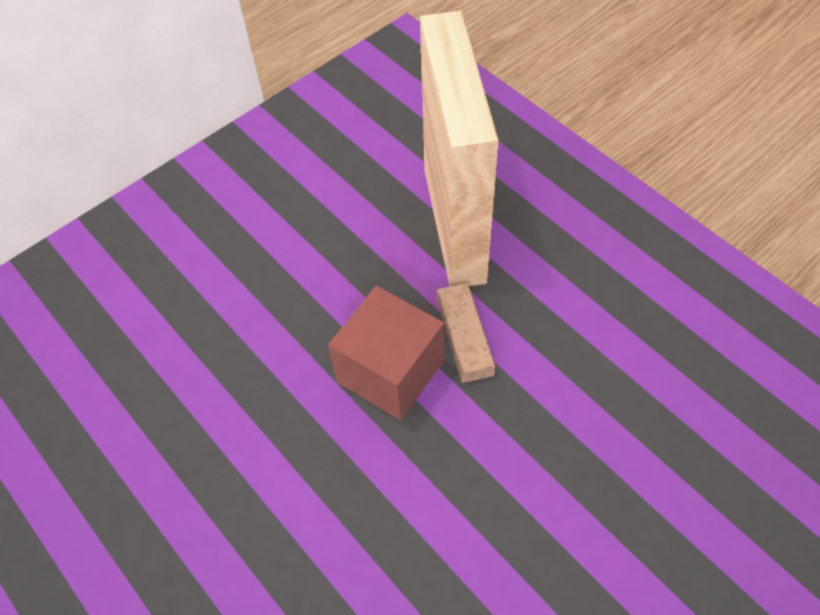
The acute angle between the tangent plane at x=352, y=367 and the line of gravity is 1°.
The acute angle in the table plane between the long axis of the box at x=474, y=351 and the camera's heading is 10°.
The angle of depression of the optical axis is 58°.
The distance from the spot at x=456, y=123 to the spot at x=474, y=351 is 12.4 cm.
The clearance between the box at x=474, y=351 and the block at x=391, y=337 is 0.6 cm.
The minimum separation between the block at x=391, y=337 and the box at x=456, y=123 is 4.2 cm.
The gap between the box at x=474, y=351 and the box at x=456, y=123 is 0.5 cm.
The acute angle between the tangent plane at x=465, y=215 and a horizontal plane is 90°.
